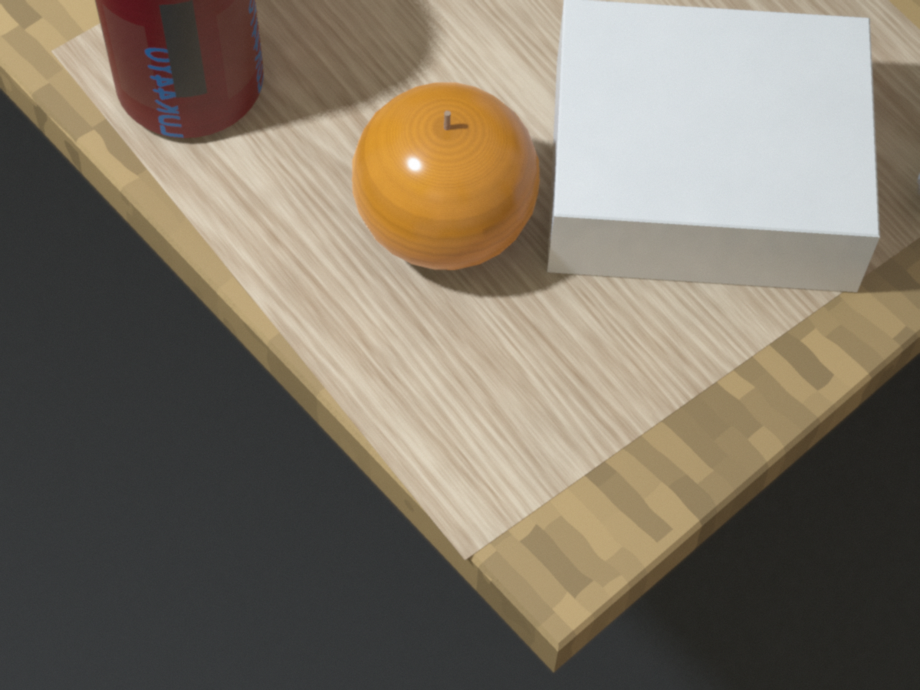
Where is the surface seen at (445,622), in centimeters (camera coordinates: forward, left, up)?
(145.1, 1.1, -20.6)

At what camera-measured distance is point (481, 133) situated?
77.6 centimetres

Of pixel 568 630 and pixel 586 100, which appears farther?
pixel 586 100

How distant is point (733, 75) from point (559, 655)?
0.833ft

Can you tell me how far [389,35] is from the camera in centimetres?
88.4

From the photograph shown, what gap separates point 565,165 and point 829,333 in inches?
5.22

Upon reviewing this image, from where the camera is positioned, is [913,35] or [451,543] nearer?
[451,543]

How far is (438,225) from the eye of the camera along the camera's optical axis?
775 mm

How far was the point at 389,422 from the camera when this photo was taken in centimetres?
79.4

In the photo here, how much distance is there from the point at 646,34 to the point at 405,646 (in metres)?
0.718

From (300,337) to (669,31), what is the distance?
0.669 ft

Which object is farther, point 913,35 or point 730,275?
point 913,35

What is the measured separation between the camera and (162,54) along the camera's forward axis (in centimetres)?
79.5

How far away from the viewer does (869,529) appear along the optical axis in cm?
149.3

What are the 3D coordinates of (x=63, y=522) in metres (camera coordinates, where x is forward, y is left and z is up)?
(1.481, 0.301, -0.135)

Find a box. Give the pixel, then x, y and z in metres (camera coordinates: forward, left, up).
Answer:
[714, 146], at (0.803, -0.105, 0.082)

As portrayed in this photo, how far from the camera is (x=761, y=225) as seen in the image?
2.579 ft

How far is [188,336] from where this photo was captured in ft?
5.111
